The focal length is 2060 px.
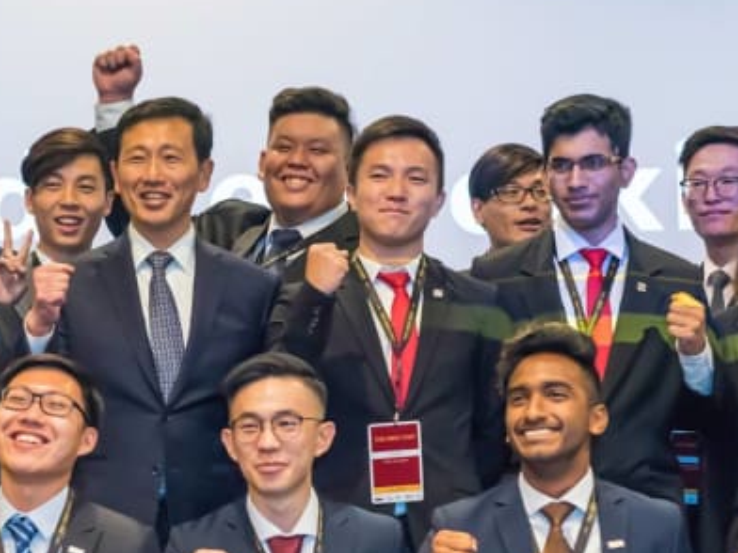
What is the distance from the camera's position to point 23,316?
4.82 m

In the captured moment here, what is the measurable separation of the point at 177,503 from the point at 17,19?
2493 mm

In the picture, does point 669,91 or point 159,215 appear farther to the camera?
point 669,91

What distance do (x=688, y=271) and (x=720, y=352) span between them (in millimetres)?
235

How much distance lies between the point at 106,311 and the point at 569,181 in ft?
3.78

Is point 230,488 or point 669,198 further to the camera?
point 669,198

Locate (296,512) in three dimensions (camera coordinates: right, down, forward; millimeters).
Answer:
(-154, 502, 4359)

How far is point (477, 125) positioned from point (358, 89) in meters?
0.39

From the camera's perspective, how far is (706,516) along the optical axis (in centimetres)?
482

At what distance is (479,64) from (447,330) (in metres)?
2.06

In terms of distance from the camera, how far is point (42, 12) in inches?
261

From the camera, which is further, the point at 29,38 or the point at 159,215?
the point at 29,38

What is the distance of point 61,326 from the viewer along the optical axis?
4.71m

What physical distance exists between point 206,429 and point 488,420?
2.15ft

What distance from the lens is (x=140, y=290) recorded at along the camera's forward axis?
4.76 meters

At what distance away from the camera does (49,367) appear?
14.3ft

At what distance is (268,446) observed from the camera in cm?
430

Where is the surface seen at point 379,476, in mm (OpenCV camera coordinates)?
(23, 446, 4579)

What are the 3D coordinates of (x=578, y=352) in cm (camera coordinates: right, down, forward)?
(45, 16, 444)

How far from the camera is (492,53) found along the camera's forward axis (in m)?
6.62

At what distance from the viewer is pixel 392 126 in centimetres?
489
